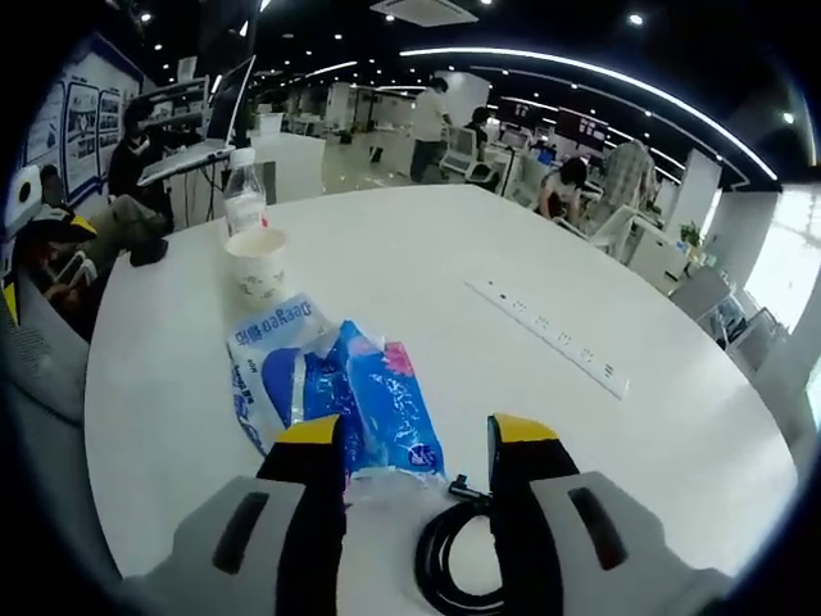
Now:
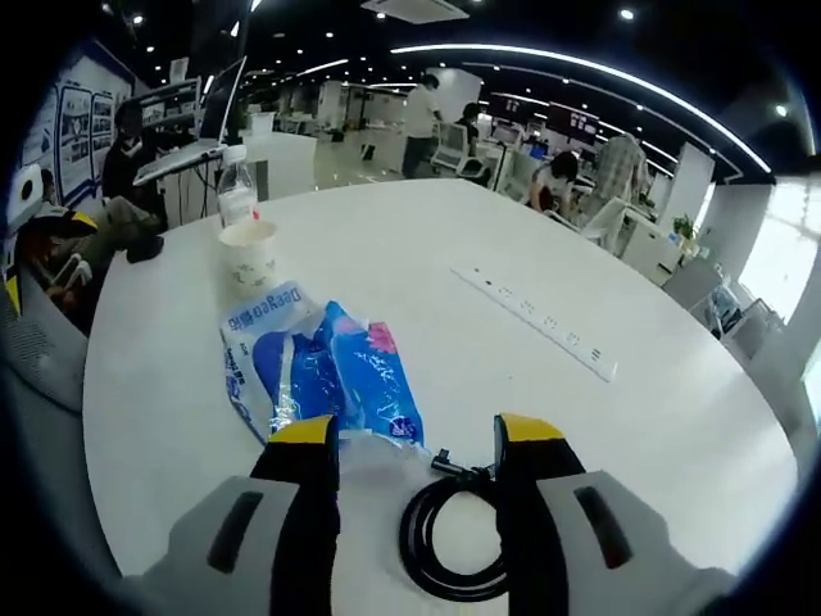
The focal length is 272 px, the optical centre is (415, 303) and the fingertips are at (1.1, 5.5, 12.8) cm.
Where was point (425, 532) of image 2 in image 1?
[441, 557]
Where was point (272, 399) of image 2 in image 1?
[284, 423]
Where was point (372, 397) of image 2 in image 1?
[390, 423]
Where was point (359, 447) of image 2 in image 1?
[381, 482]
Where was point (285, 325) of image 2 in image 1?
[296, 341]
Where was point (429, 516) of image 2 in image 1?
[445, 542]
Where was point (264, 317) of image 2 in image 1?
[274, 332]
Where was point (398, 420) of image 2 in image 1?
[417, 448]
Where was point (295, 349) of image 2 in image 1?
[307, 369]
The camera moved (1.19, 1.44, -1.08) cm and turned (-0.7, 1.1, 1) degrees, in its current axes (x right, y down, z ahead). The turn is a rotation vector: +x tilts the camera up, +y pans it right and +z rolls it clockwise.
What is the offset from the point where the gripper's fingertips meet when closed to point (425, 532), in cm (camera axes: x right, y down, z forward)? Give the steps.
Same point in image 1: (441, 557)
Lens distortion: too large to triangulate
Depth ≈ 13.5 cm
Right of the camera ≈ 0.7 cm
Down from the camera ≈ 15.6 cm
From the fingertips = (right, down, depth) − fingertips = (0.7, 15.6, 13.5) − (1.1, 5.5, 12.8) = (-0.4, 10.1, 0.7) cm
Is that point where the fingertips would close? no
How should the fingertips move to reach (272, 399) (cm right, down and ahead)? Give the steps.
Same point in image 1: (284, 423)
Lens distortion: too large to triangulate
Depth ≈ 19.6 cm
Right of the camera ≈ -12.0 cm
Down from the camera ≈ 8.2 cm
From the fingertips = (right, down, depth) − fingertips = (-12.0, 8.2, 19.6) − (1.1, 5.5, 12.8) = (-13.1, 2.7, 6.8) cm
Is that point where the fingertips would close? no
